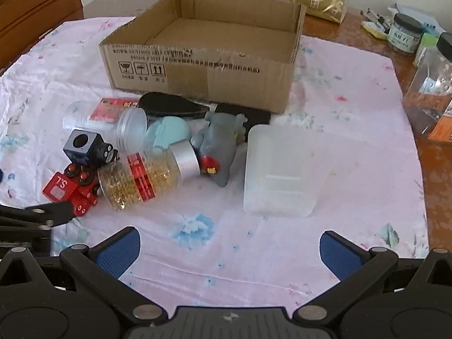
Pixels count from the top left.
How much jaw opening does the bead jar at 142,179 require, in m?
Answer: 0.042 m
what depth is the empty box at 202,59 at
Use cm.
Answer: 30.0 cm
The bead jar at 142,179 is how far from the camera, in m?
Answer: 0.235 m
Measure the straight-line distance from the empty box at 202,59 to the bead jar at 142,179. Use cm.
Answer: 15.5 cm
